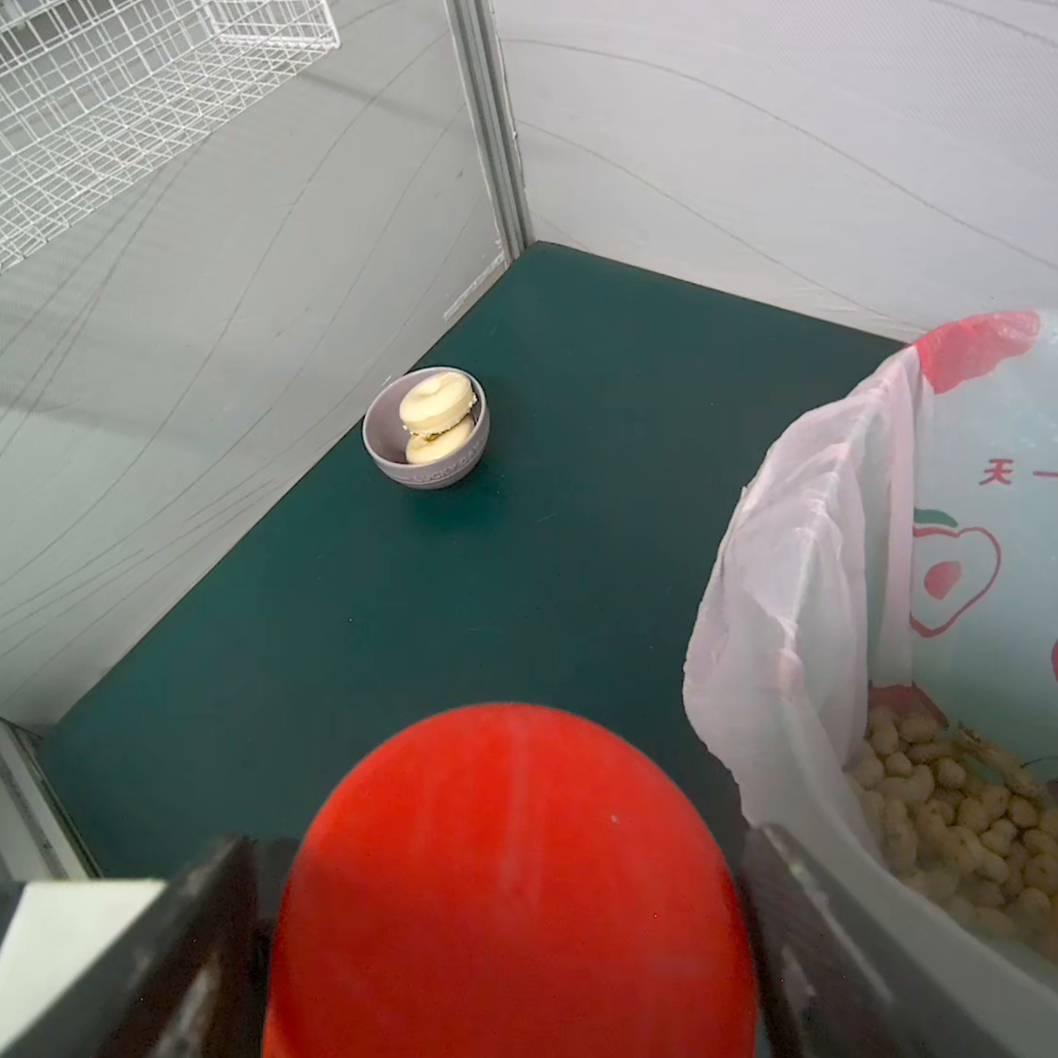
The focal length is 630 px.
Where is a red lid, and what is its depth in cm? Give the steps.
Location: (509, 938)
Endpoints: (286, 895), (735, 895)
Apparent span = 735 - 286 = 449 px
Real span ≈ 6.1 cm
Distance = focal length * real span / apparent span = 630 * 6.1 / 449 = 8.6 cm
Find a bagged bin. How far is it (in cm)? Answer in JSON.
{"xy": [1056, 541], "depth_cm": 26.5}
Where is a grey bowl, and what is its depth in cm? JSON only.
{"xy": [384, 432], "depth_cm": 60.7}
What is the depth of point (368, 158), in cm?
65.4
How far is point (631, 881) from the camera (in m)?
0.085
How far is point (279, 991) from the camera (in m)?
0.080
